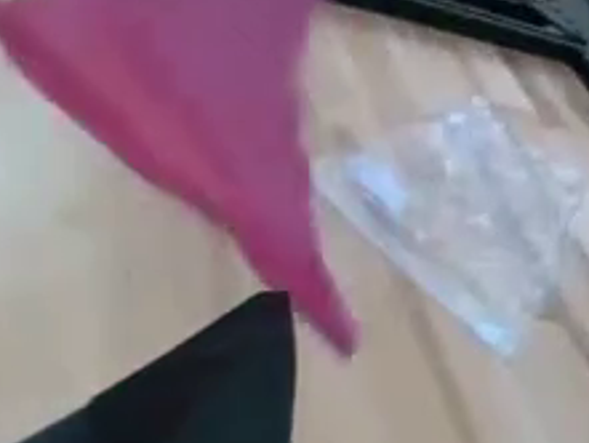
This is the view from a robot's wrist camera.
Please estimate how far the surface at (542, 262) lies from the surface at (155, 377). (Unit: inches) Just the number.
19.6
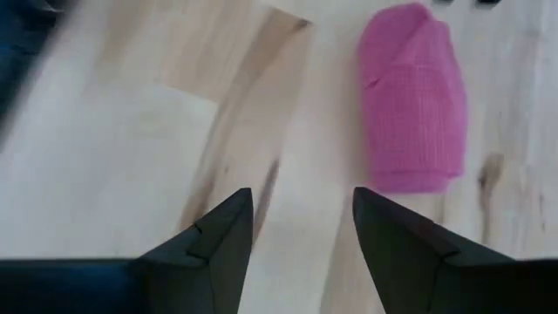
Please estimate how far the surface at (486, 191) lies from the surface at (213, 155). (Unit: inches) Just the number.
7.1
